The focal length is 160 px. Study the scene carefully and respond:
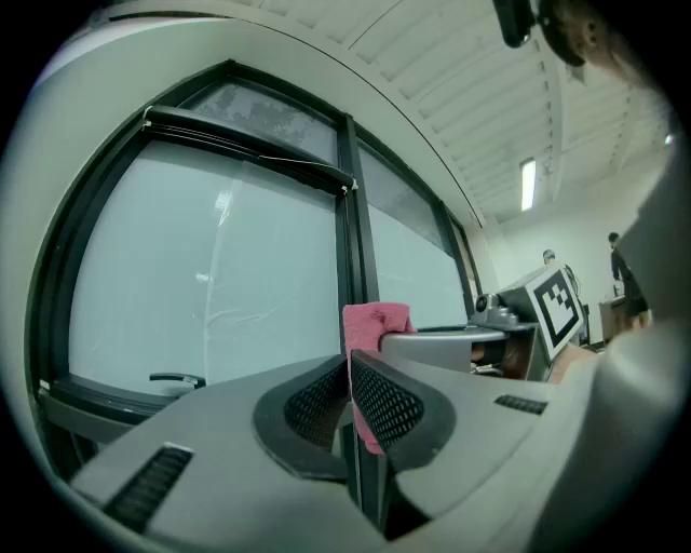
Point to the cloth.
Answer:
(379,321)

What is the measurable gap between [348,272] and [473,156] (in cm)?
221.3

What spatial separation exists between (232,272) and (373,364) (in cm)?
42.4

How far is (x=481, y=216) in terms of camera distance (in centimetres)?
239.1

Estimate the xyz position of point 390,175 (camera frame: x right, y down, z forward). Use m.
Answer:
(0.432, -1.008, 1.487)

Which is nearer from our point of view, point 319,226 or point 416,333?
point 416,333

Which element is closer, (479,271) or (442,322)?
(442,322)

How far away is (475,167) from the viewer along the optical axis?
5.052ft

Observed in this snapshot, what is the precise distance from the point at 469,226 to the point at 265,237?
345.5cm

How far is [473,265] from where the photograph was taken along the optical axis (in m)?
2.350

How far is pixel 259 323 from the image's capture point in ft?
1.225

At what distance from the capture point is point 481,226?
244.9 cm

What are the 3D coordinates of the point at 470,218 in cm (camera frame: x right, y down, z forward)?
(221.2, -100.4, 246.1)

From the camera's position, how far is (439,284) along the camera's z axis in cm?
121.2

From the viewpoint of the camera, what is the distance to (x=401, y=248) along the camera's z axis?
99.1cm

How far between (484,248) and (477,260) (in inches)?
10.18

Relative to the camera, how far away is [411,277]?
0.961 m

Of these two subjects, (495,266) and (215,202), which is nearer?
(215,202)
